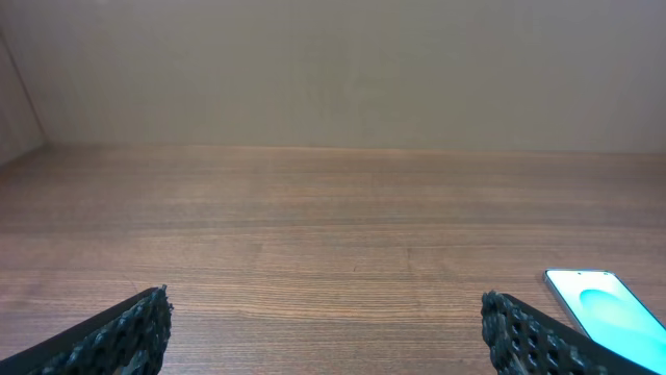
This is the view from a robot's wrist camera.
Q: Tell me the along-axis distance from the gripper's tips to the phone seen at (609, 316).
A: 14.6 centimetres
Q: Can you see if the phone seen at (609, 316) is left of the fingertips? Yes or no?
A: no
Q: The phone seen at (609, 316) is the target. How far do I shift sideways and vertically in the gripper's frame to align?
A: right: 24.6 centimetres, down: 16.0 centimetres
